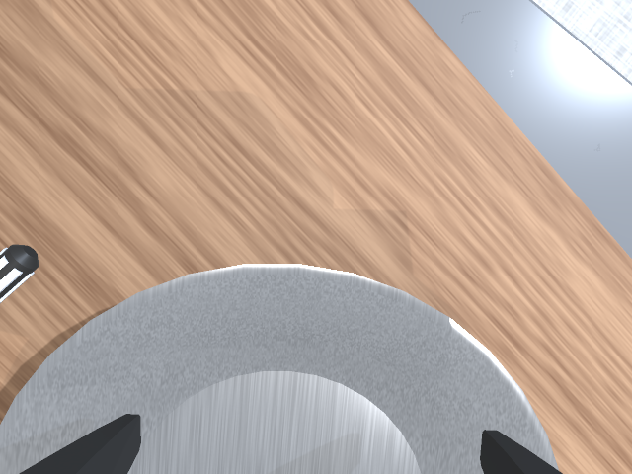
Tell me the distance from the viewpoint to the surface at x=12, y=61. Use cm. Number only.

16.1

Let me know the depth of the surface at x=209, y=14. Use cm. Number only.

16.2

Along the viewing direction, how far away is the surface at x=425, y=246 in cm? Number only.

17.1

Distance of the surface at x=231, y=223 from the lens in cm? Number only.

16.8

